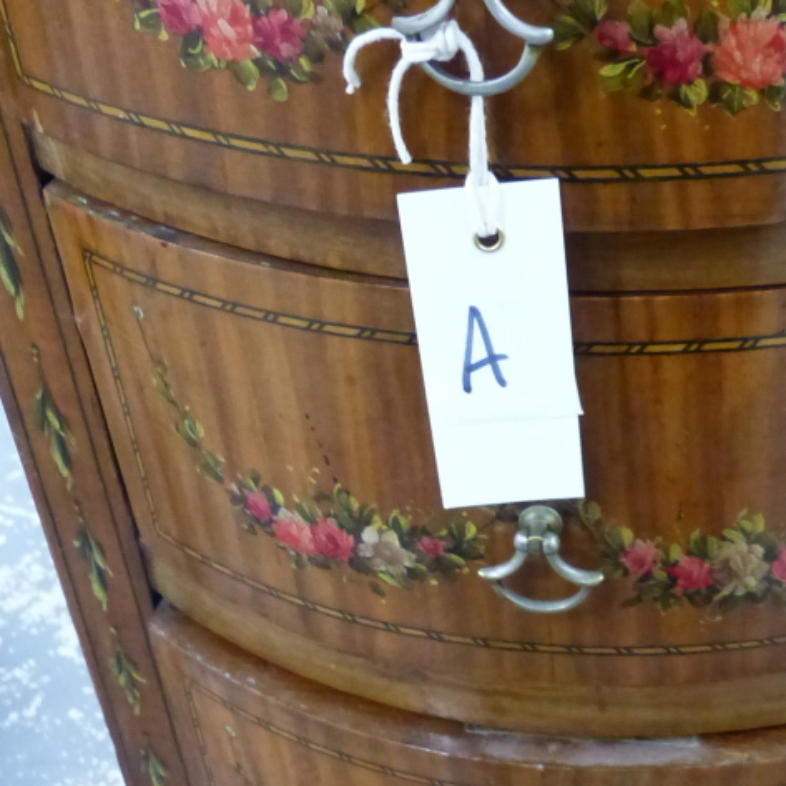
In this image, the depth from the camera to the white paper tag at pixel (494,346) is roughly 59.6 cm.
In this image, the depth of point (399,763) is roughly 72.5 cm.
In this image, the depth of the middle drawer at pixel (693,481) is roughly 63.5 cm.
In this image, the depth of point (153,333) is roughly 66.5 cm.
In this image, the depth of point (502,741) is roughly 71.5 cm.
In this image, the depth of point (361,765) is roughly 73.6 cm.
